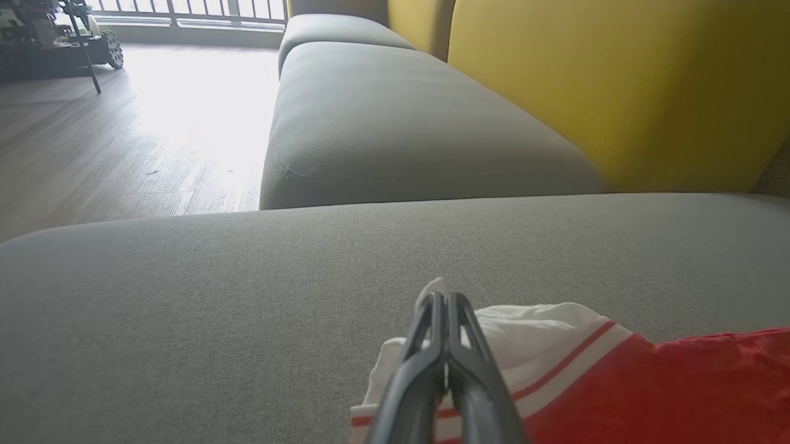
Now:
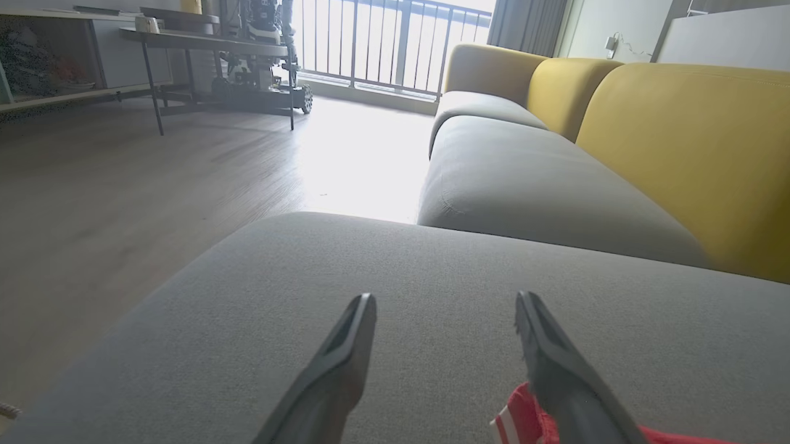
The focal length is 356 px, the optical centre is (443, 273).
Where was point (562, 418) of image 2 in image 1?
on the gripper
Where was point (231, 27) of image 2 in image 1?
out of view
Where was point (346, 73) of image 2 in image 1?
[162, 9]
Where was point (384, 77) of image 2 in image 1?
[213, 9]
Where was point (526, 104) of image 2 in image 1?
[387, 21]
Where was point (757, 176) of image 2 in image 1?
[638, 74]
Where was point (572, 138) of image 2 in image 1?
[443, 57]
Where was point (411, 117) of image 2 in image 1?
[259, 54]
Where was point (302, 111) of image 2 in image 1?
[111, 66]
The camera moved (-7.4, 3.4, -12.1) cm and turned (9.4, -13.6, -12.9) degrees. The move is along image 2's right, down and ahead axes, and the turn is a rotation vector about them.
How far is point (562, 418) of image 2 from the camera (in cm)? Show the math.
In image 1: it moves with the camera, so can't triangulate
Depth ~ 7.5 cm
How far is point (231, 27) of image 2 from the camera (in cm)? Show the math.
In image 1: out of view, so can't triangulate
Depth ~ 232.0 cm
